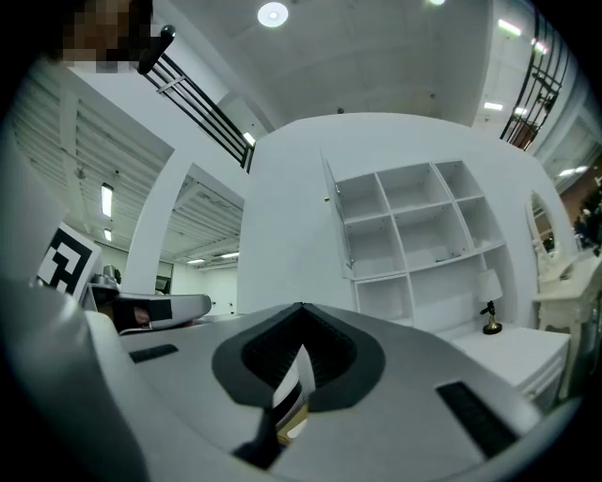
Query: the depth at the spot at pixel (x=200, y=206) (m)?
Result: 2.169
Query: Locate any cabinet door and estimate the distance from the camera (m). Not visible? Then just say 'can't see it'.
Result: (x=339, y=226), 0.565 m
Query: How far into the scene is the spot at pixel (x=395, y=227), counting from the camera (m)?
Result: 0.676
